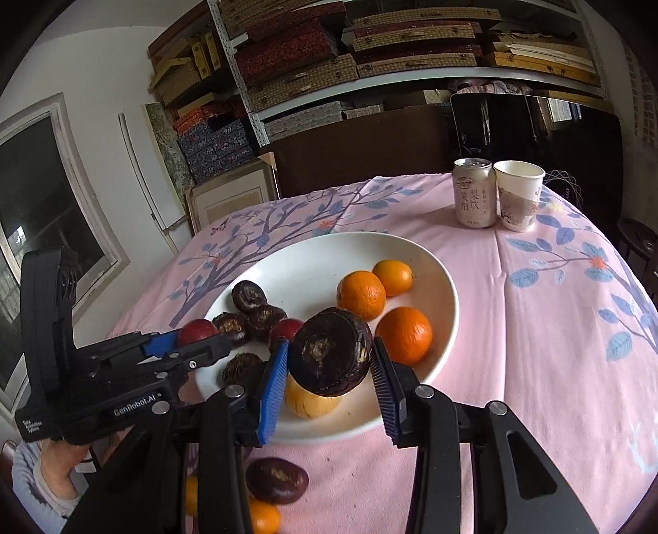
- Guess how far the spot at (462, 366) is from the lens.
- ~0.171 m
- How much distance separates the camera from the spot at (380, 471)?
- ~0.130 m
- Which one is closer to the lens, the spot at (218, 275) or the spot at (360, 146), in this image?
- the spot at (218, 275)
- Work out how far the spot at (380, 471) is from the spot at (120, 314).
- ~1.399 m
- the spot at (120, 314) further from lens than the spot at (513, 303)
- yes
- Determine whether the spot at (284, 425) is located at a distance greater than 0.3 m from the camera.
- no
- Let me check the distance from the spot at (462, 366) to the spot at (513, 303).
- ~0.085 m
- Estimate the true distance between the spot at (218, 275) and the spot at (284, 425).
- ~0.321 m
